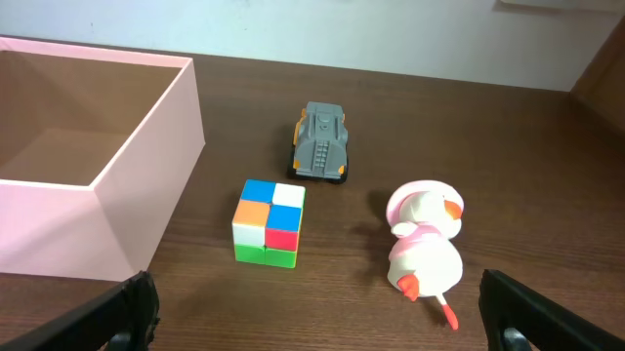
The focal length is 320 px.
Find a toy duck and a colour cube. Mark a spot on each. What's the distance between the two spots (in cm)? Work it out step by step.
Toy duck: at (426, 205), depth ≈ 27.3 cm
Colour cube: at (270, 209), depth ≈ 24.6 cm
Offset in the image plane ≈ 13.1 cm
Depth offset = 27.3 - 24.6 = 2.7 cm
Total distance = √(offset in the image plane² + depth offset²) = √(13.1² + 2.7²) = 13.4 cm
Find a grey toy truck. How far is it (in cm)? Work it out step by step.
Position in the image: (319, 161)
Edges: (293, 138), (346, 145)
Size in pixels = √((346 - 293)² + (145 - 138)²) = 53 px
True size ≈ 5.2 cm
Distance = focal length × true size / size in pixels = 320 × 5.2 / 53 = 31.4 cm
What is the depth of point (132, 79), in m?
0.324
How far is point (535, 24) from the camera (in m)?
0.553
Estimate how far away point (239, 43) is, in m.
0.571
